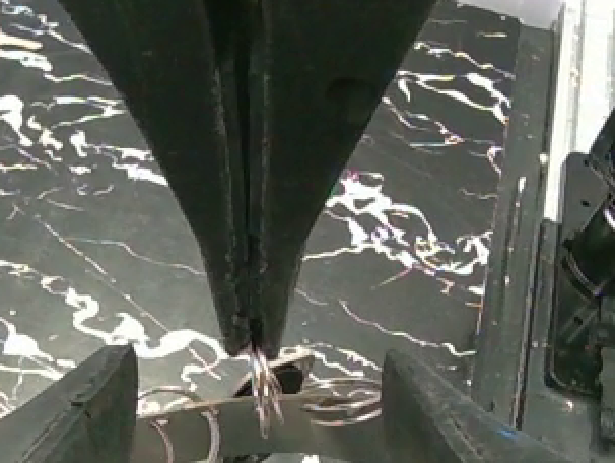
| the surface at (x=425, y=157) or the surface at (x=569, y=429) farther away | The surface at (x=425, y=157). |
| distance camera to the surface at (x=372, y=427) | 17.5 cm. |
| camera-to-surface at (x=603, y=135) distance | 44.8 cm. |
